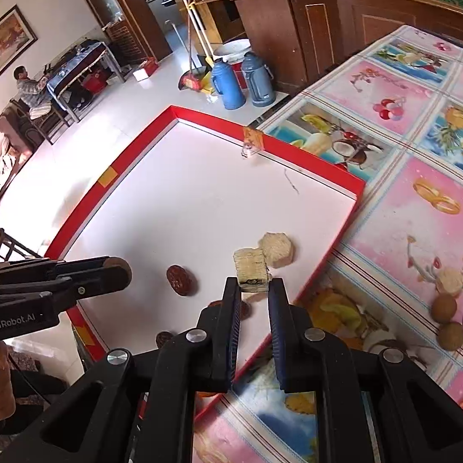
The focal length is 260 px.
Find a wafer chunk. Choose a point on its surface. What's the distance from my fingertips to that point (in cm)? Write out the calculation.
Where the fingertips would meet: pixel (254, 290), depth ≈ 12.9 cm
Wafer chunk: pixel (276, 245), depth ≈ 19.7 cm
Ahead = object depth − fingertip depth = 19.7 − 12.9 = 6.8 cm
Right of the fingertips ≈ 1.8 cm
Down from the fingertips ≈ -1.6 cm
Straight-line distance = √(ahead² + right² + down²) = √(6.8² + 1.8² + (-1.6)²) = 7.2 cm
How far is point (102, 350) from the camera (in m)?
0.189
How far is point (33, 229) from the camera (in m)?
1.801
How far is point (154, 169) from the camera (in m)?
0.293
